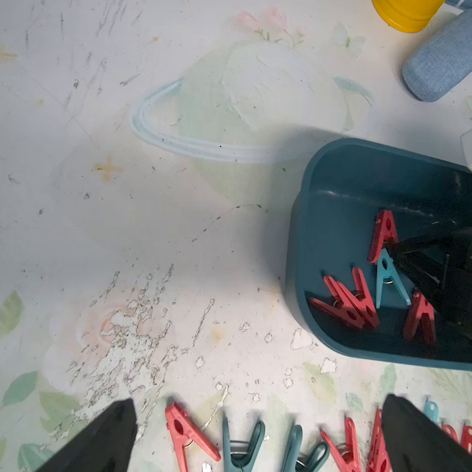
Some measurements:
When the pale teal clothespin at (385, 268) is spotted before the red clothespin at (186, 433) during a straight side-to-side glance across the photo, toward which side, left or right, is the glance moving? left
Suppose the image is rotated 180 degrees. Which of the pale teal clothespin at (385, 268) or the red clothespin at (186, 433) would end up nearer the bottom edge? the pale teal clothespin
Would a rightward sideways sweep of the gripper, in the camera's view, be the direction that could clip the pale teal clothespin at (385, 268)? yes
